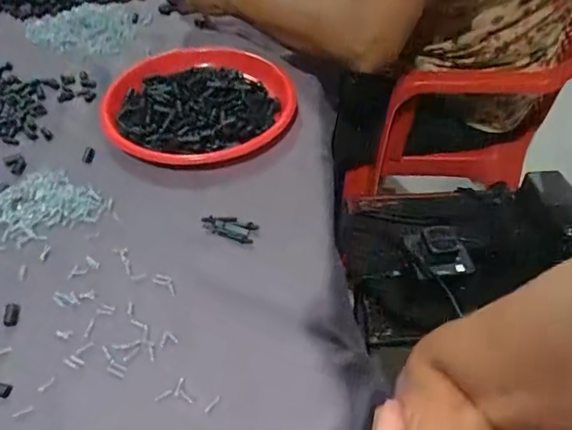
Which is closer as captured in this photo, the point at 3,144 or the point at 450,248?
the point at 3,144

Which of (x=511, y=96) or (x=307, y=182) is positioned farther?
(x=511, y=96)

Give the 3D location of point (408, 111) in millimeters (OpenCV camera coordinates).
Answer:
(178, -150, 698)

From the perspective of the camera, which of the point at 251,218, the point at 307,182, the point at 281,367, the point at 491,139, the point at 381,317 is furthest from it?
the point at 491,139

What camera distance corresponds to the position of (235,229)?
47.2cm

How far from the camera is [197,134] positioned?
531 millimetres

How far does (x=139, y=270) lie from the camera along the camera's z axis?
44.0 centimetres

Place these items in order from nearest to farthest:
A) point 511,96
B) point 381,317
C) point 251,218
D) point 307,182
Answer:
1. point 251,218
2. point 307,182
3. point 381,317
4. point 511,96

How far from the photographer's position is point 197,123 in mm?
541

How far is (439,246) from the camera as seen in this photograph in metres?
0.610

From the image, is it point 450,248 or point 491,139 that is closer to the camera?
point 450,248

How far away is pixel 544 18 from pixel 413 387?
55.6 centimetres

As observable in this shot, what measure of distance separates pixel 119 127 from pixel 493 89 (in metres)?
0.475

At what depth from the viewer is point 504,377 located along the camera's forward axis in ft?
0.790

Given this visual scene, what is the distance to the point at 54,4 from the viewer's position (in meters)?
0.764

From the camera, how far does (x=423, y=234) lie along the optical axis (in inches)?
24.21

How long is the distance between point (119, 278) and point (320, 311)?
0.182 metres

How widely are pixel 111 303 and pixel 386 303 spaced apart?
327 millimetres

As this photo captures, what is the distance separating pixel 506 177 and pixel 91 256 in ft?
2.409

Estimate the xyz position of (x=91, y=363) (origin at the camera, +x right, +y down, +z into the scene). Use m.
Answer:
(-0.153, 0.117, 0.383)

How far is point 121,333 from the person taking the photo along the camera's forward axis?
1.311 ft

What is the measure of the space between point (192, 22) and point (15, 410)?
560 millimetres

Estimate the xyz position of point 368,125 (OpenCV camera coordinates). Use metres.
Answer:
(0.132, -0.143, 0.770)
